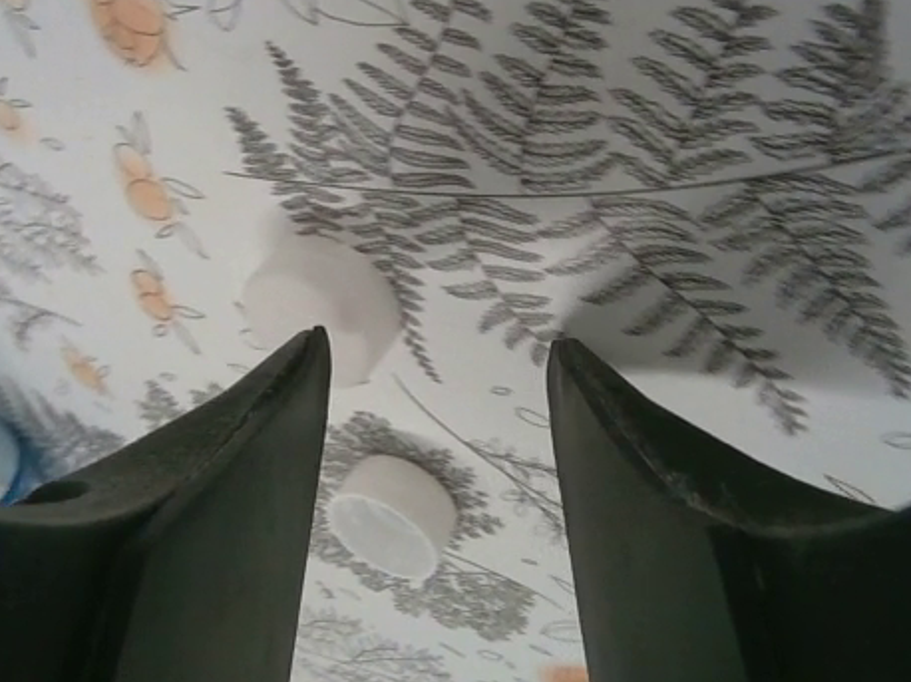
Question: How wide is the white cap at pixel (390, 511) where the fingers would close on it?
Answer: Best guess: 2.8 centimetres.

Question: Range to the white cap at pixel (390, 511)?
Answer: Depth: 18.3 centimetres.

